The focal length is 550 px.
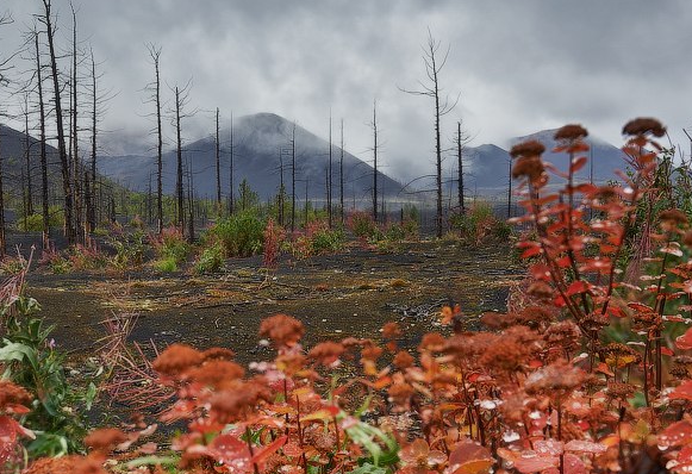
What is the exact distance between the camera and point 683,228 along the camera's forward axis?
9.98 feet

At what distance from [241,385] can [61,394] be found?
186 cm

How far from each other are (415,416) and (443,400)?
0.92 metres

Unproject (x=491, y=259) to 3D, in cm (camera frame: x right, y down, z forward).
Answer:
(300, 59, 1222)

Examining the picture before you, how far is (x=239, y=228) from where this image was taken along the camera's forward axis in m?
14.5

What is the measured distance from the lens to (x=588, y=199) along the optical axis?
207 cm

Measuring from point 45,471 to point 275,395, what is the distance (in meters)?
0.77

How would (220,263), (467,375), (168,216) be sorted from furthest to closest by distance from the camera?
(168,216) > (220,263) > (467,375)

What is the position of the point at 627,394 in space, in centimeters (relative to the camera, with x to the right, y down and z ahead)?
(80, 47, 164)

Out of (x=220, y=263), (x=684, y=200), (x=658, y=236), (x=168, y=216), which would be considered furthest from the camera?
(x=168, y=216)

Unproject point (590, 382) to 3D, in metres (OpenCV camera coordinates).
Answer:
(0.63, 0.40, 1.49)

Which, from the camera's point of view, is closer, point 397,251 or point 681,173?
point 681,173

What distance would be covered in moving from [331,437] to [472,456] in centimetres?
69

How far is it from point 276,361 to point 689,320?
155 centimetres

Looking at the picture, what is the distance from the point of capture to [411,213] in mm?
27408

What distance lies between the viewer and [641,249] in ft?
11.6

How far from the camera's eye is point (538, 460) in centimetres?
109

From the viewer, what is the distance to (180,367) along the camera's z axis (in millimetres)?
991

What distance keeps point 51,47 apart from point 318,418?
26594 mm

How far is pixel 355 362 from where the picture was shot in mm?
4496

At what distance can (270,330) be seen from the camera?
4.05ft

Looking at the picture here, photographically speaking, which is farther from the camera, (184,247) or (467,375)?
(184,247)

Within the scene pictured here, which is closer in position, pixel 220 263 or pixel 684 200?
pixel 684 200
